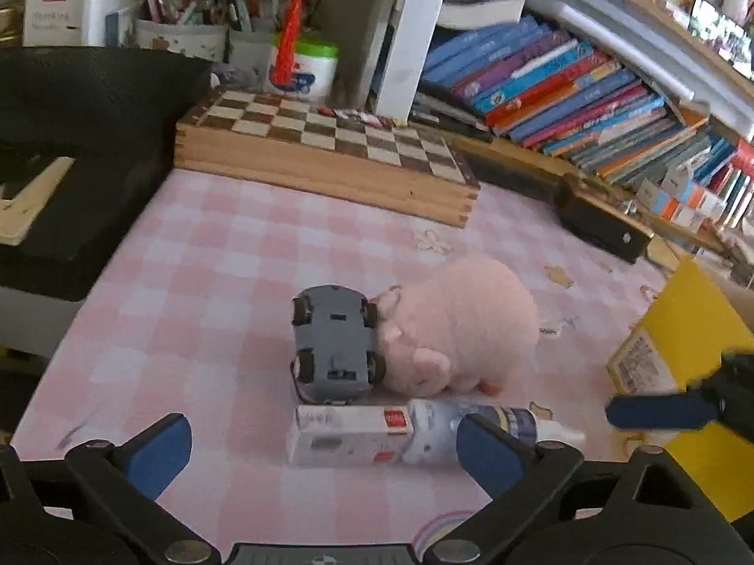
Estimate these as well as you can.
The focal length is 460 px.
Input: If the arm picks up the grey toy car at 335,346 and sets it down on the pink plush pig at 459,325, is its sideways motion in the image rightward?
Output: yes
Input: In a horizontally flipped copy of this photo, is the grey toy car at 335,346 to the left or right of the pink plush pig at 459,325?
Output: right
